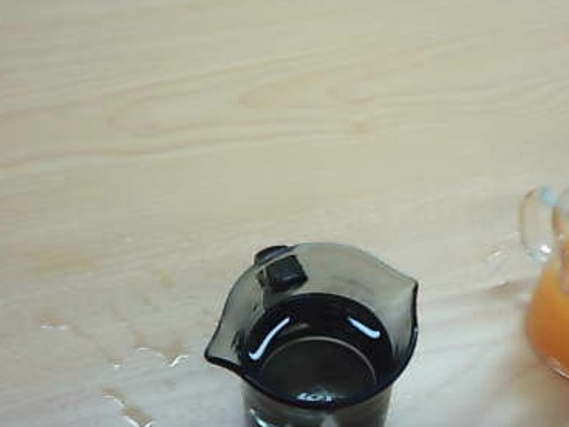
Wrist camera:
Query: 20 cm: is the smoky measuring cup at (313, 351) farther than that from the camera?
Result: yes
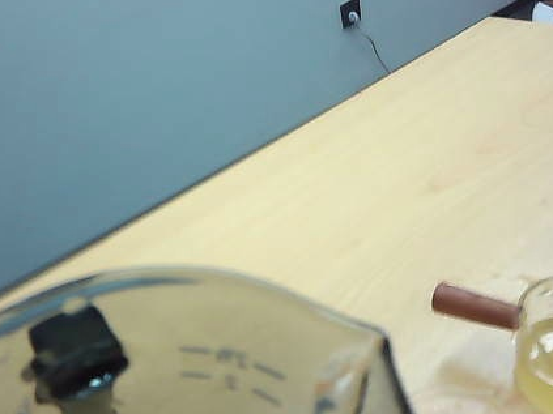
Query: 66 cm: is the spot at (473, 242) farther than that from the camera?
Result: no
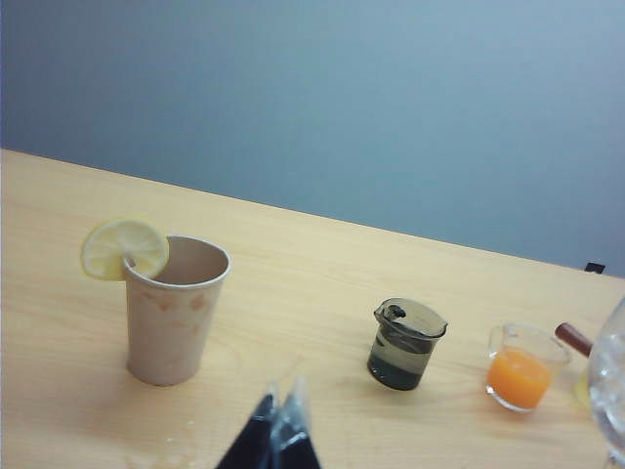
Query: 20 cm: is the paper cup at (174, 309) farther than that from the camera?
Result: yes
